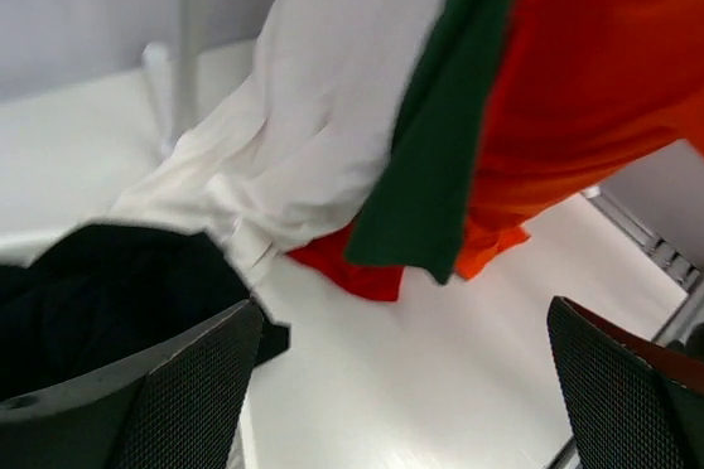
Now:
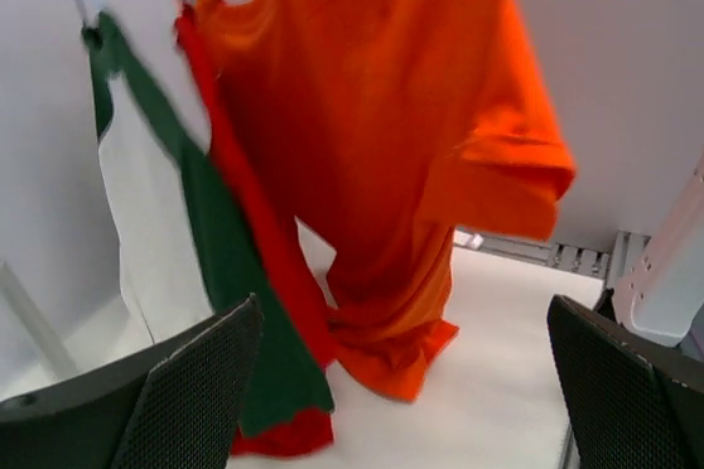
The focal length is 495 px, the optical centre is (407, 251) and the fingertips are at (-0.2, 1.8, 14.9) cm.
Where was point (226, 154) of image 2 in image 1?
out of view
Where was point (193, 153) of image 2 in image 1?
out of view
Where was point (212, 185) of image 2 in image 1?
[497, 13]
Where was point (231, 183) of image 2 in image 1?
[516, 15]
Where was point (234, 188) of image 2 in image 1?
[515, 21]
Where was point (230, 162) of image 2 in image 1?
out of view
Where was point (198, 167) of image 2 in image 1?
out of view
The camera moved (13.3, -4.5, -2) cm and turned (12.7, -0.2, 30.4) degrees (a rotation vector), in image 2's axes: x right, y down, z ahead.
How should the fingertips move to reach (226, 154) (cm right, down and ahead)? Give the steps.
In image 1: out of view, so can't triangulate
Depth ≈ 35.7 cm
Right of the camera = (x - centre x) · depth / focal length = (226 - 407) · 35.7 / 495 = -13.1 cm
Down from the camera = (y - centre y) · depth / focal length = (154 - 251) · 35.7 / 495 = -7.0 cm
From the fingertips = (right, down, depth) - fingertips = (-13.1, -7.0, 35.7) - (-0.2, 1.8, 14.9) = (-12.9, -8.8, 20.8) cm
Between the fingers? no
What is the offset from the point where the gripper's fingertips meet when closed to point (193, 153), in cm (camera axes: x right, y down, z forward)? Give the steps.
In image 1: out of view, so can't triangulate
Depth ≈ 35.2 cm
Right of the camera ≈ -15.4 cm
Down from the camera ≈ -7.0 cm
From the fingertips = (right, down, depth) - fingertips = (-15.4, -7.0, 35.2) - (-0.2, 1.8, 14.9) = (-15.2, -8.8, 20.3) cm
Between the fingers? no
